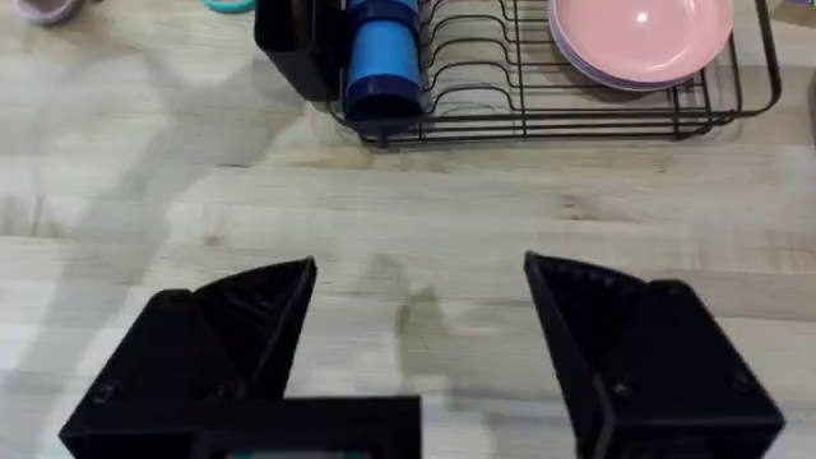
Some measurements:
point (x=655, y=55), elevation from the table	3.2 cm
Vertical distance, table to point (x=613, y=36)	3.2 cm
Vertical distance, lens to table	47.5 cm
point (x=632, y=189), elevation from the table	0.0 cm
